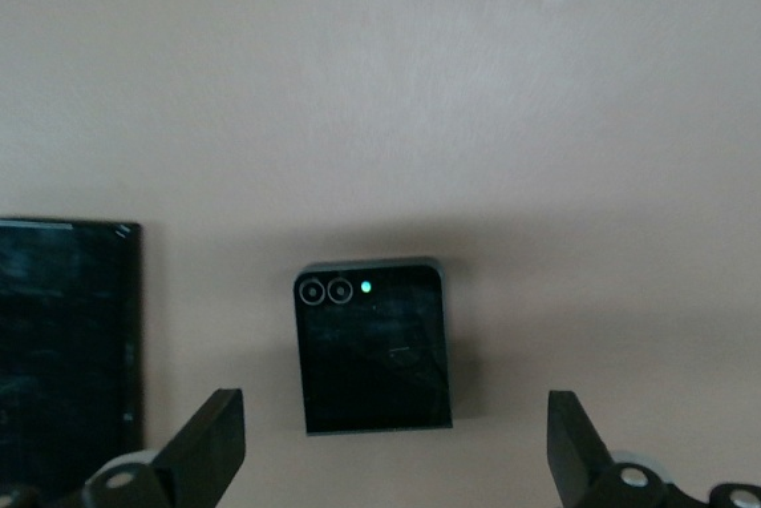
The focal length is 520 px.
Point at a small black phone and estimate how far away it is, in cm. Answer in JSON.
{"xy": [375, 346], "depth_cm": 23.8}
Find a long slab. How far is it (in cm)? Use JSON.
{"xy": [67, 329], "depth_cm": 25.0}
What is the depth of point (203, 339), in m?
0.258
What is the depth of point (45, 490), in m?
0.260
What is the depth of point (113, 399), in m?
0.254
